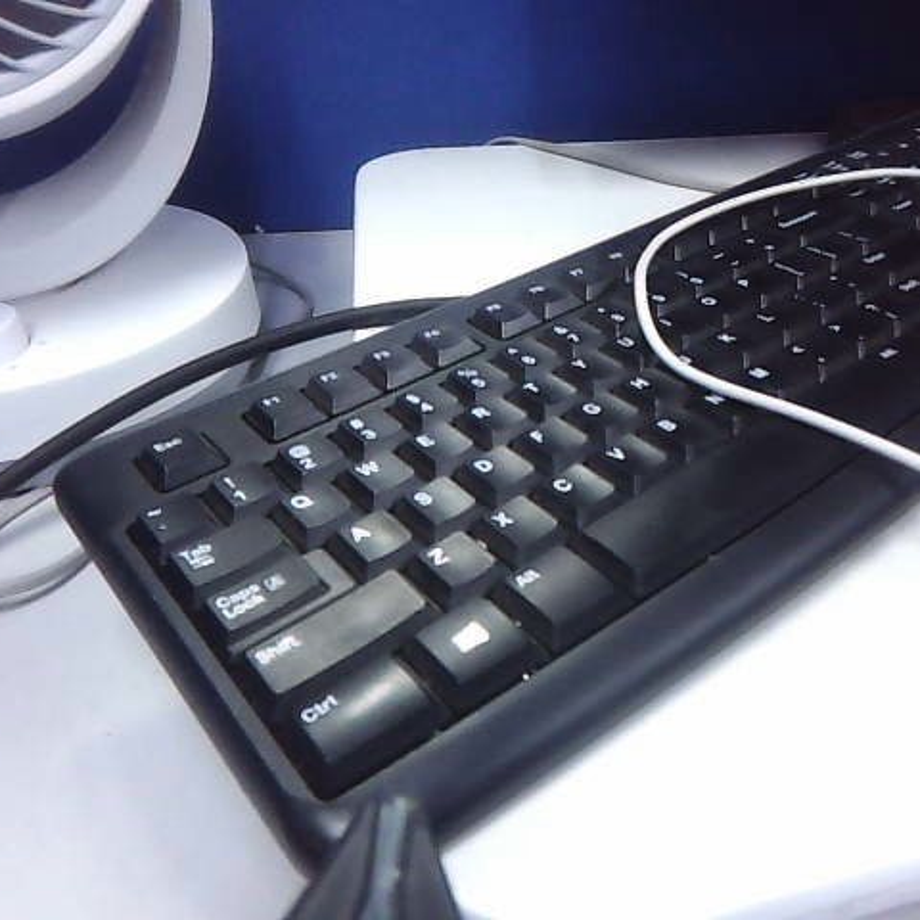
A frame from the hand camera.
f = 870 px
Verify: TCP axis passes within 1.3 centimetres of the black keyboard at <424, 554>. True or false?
false
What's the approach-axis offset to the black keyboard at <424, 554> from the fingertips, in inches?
about 3 inches
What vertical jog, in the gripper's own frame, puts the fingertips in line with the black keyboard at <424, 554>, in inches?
down by 1 inch
